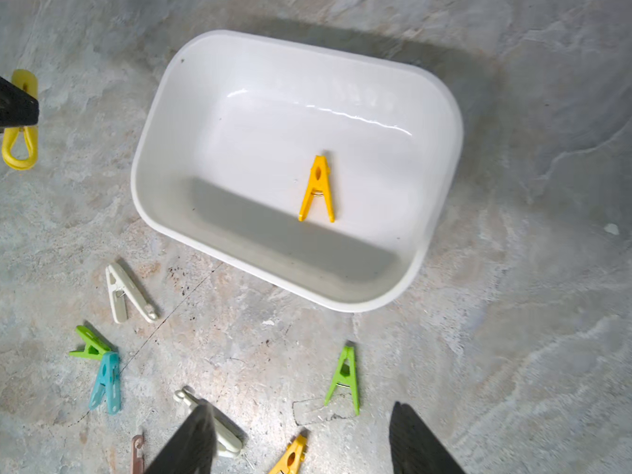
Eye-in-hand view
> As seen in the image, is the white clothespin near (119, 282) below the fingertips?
No.
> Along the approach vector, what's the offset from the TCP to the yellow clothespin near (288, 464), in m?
Approx. 0.099 metres.
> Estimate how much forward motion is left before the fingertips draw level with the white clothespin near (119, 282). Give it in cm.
20.8 centimetres along the approach axis.
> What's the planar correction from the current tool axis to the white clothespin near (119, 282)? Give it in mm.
Aligning the claw with the white clothespin near (119, 282) in gripper coordinates takes 181 millimetres left and 90 millimetres down.
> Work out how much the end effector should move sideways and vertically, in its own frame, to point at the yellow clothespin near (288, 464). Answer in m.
The gripper should go 0.007 metres left and 0.187 metres down.
